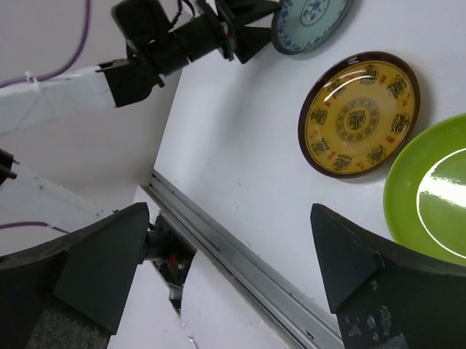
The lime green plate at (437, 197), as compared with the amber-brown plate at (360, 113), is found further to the right in the image.
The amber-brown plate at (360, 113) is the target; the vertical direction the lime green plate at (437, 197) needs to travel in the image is up.
